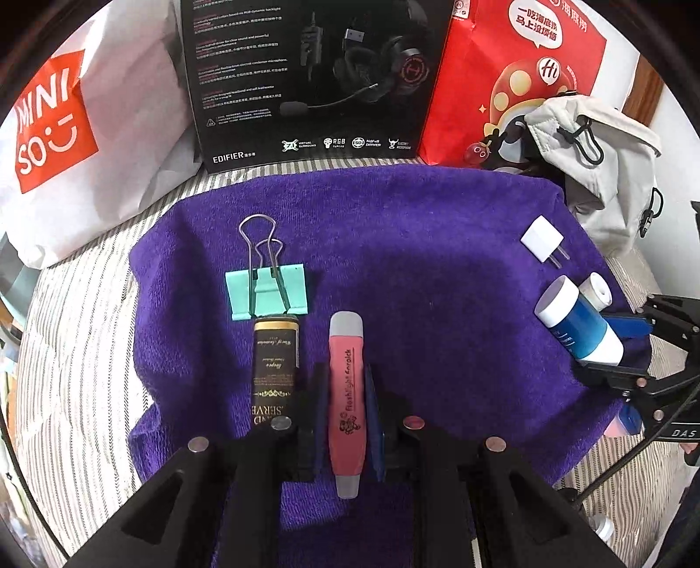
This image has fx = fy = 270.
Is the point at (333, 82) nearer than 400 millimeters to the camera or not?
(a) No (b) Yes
(b)
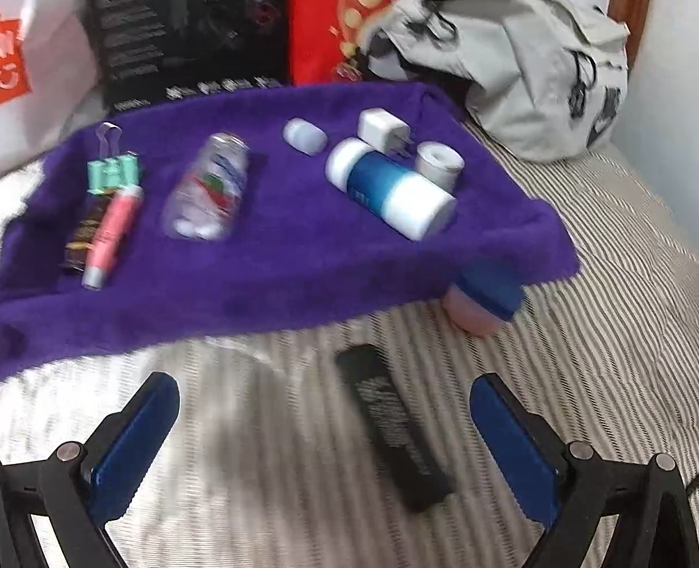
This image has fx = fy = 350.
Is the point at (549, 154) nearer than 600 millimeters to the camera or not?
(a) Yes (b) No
(a)
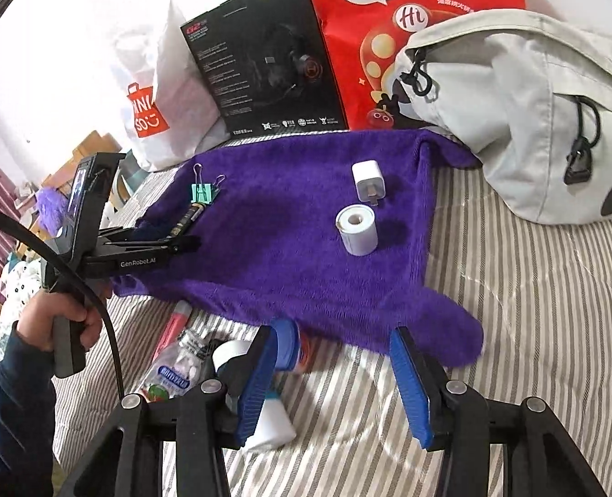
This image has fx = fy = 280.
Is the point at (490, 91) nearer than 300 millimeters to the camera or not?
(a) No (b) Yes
(b)
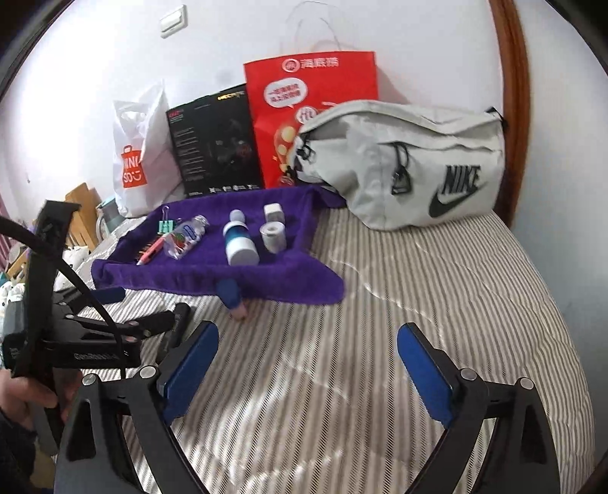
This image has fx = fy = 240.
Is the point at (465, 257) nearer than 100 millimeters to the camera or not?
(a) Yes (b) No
(b)
